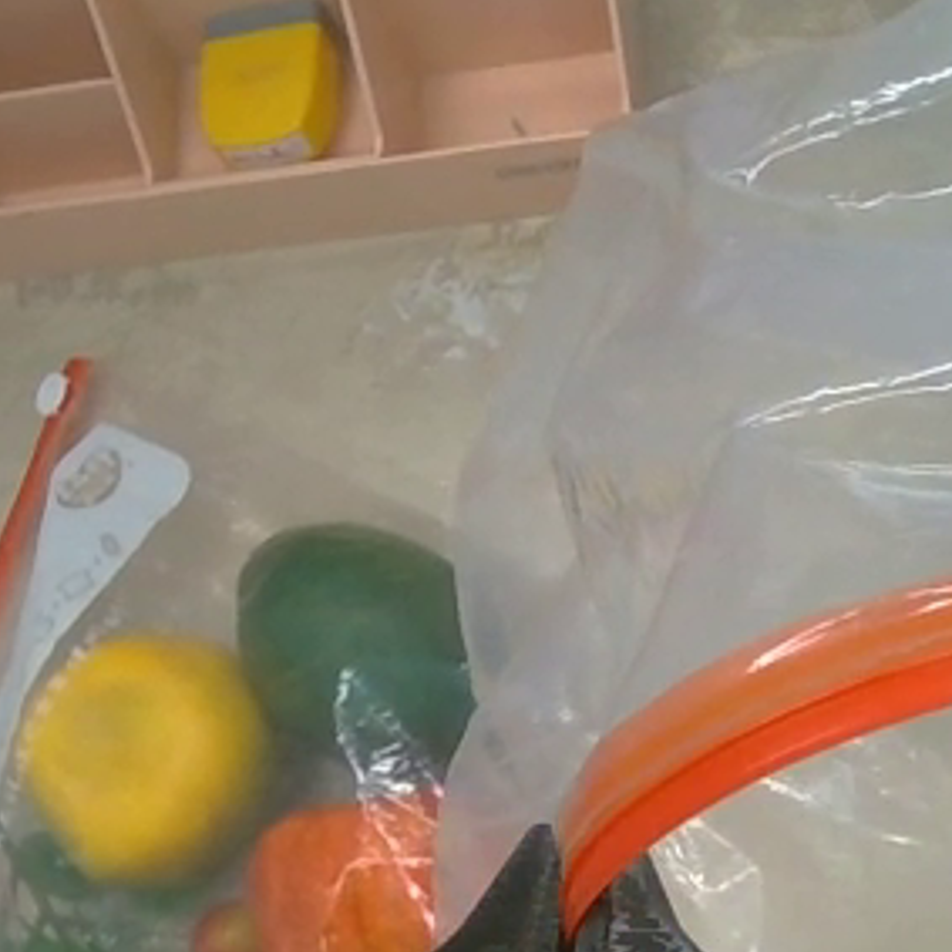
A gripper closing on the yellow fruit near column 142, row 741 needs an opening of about 7 cm.
